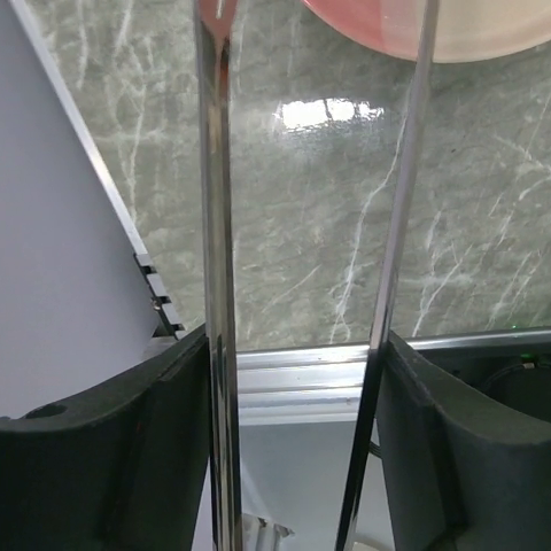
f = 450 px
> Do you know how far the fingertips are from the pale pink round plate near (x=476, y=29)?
around 16.3 cm
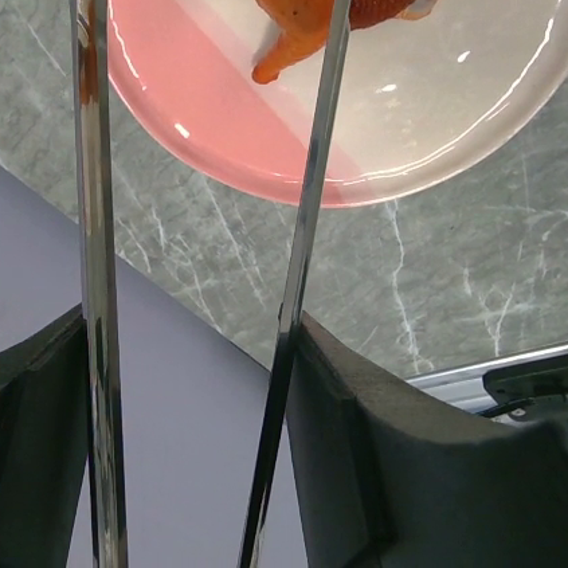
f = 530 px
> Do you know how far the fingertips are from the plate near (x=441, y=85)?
around 16.8 cm
